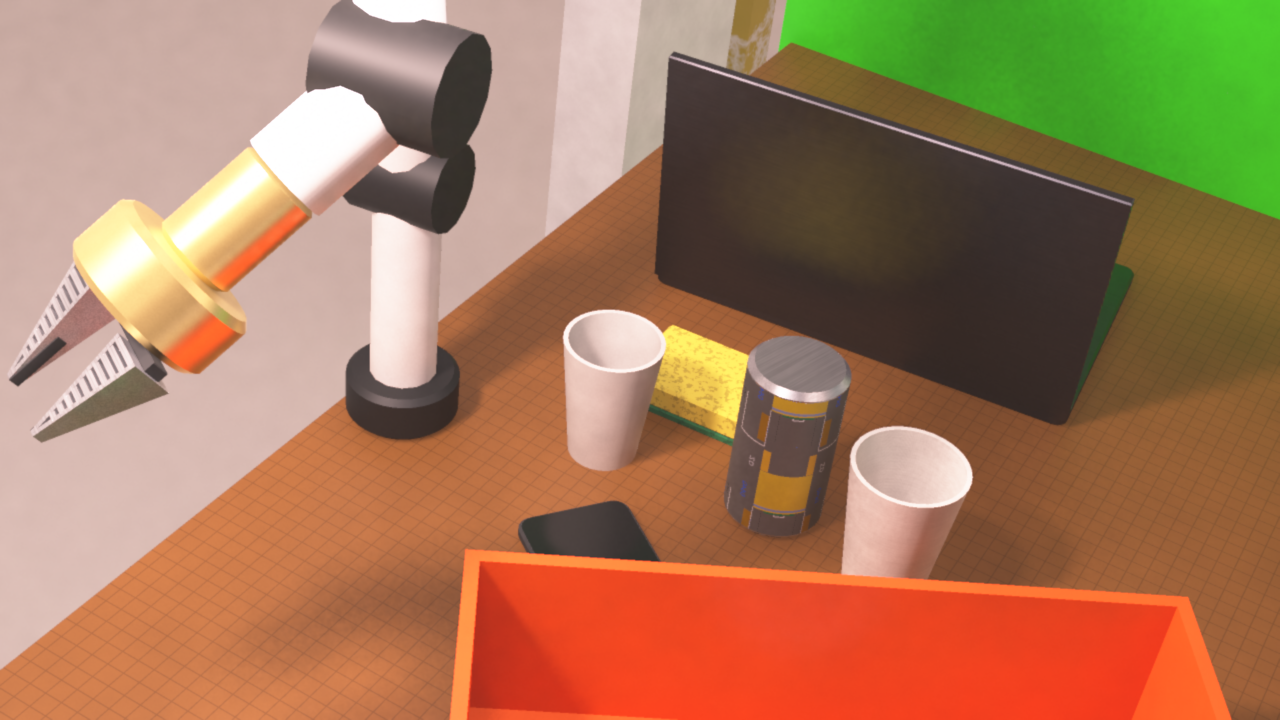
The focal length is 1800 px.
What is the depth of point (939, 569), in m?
1.170
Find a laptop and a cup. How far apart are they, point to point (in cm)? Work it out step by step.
Laptop: pixel (887, 239), depth ≈ 126.1 cm
Cup: pixel (606, 393), depth ≈ 116.2 cm
Difference in the image plane ≈ 22.2 cm
Depth difference = 126.1 - 116.2 = 9.9 cm
Distance = √(difference in the image plane² + depth difference²) = √(22.2² + 9.9²) = 24.3 cm
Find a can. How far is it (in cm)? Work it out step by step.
Pixel: (786, 435)
Edges: (766, 535), (805, 337)
Size in the image = √((805 - 766)² + (535 - 337)²) = 202 px
Real size ≈ 13.3 cm
Distance = focal length × real size / size in the image = 1800 × 13.3 / 202 = 118.5 cm
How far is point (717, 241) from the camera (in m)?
1.336
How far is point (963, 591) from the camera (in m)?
0.982
